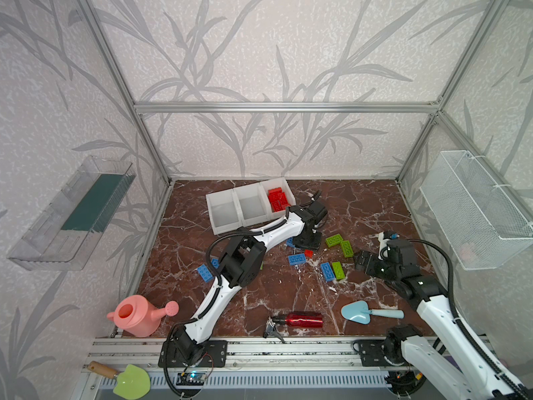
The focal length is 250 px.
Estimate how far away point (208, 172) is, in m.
1.245
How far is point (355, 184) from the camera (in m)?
1.213
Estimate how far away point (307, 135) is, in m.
1.087
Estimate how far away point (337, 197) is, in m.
1.161
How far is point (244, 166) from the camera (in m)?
1.217
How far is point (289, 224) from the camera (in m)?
0.692
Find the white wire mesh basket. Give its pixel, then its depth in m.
(474, 227), 0.802 m
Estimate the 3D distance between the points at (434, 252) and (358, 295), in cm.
42.0
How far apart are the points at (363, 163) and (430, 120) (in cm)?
32.5
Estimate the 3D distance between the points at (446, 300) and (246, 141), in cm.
90.5
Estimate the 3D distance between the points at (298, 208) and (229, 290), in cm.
31.4
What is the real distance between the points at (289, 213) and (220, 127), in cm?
55.4
